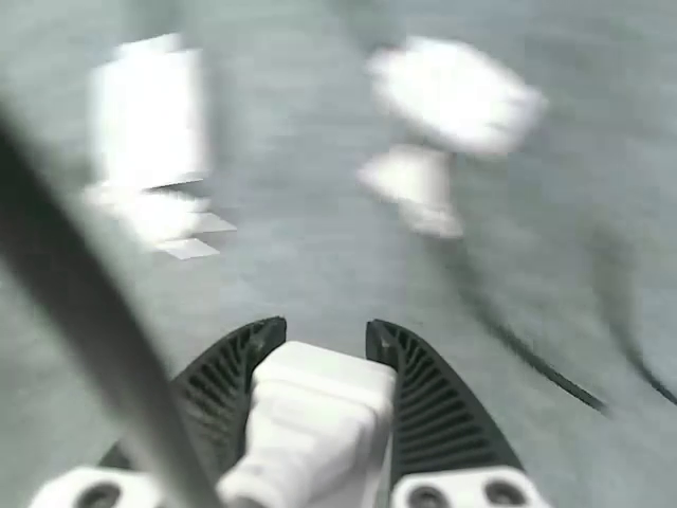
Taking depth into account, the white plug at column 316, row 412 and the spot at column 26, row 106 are 19.5 cm apart.
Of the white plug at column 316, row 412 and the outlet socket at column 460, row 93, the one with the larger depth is the outlet socket.
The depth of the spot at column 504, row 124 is 21.6 cm.
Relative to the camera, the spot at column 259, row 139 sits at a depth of 21.2 cm.
